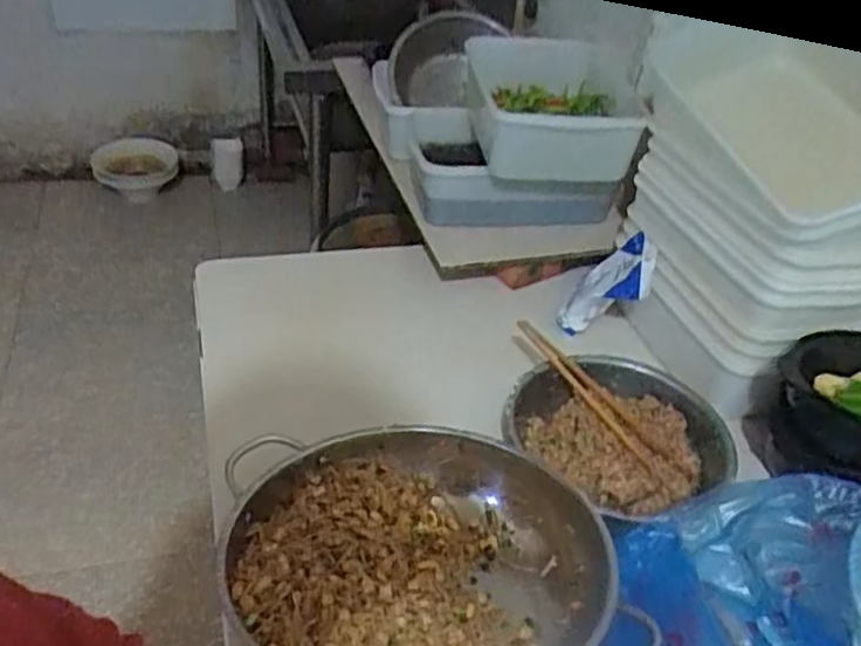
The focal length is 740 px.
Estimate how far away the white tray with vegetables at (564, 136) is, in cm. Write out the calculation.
Opposite edges: (469, 113), (647, 113)
Real size ≈ 25.6 cm
Apparent size = 647 − 469 = 178 px
Distance = focal length × real size ÷ apparent size = 740 × 25.6 ÷ 178 = 106.4 cm
